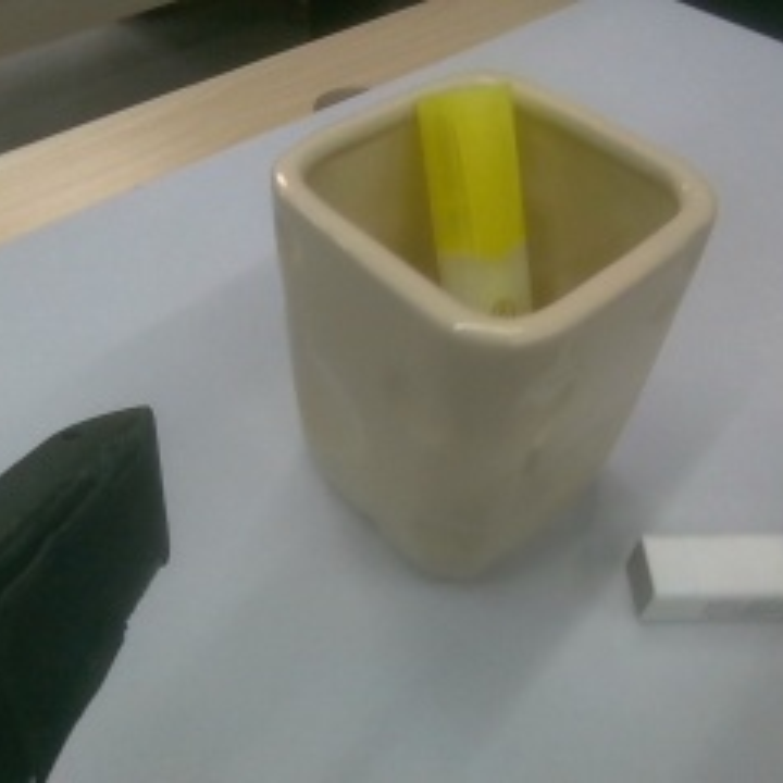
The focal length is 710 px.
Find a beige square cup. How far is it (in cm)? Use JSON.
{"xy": [461, 402], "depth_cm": 14.0}
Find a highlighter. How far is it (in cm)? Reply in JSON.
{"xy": [468, 138], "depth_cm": 17.1}
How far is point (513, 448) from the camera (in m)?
0.15
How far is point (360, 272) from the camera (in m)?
0.14
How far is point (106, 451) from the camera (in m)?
0.08
